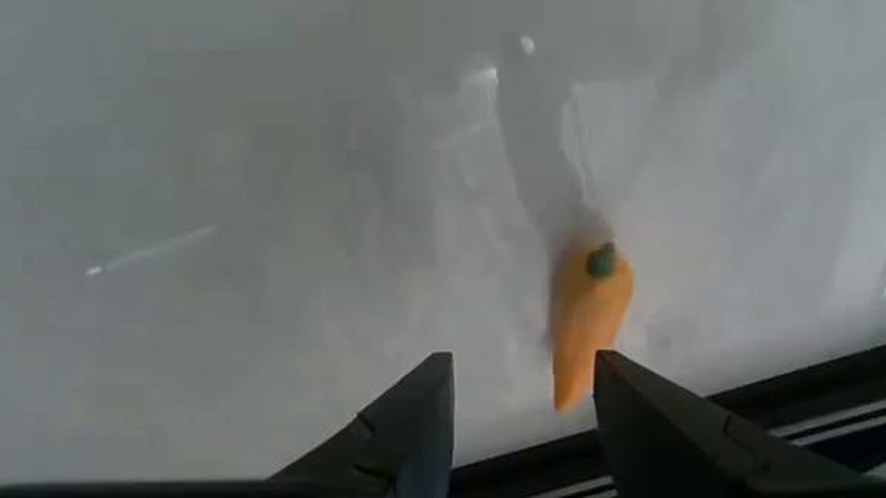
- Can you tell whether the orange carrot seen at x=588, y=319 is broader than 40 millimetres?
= no
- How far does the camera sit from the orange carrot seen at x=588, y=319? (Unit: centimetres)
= 13.9
